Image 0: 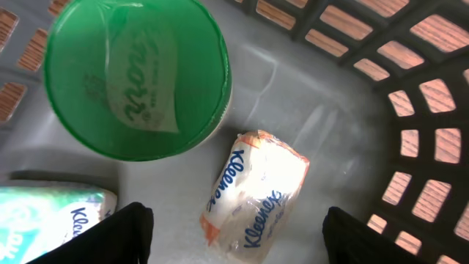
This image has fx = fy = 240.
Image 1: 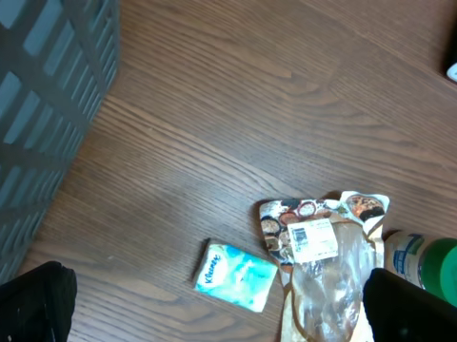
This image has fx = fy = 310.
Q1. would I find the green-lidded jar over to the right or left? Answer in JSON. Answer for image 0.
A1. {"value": "left"}

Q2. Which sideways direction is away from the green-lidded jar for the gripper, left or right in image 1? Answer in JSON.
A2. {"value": "left"}

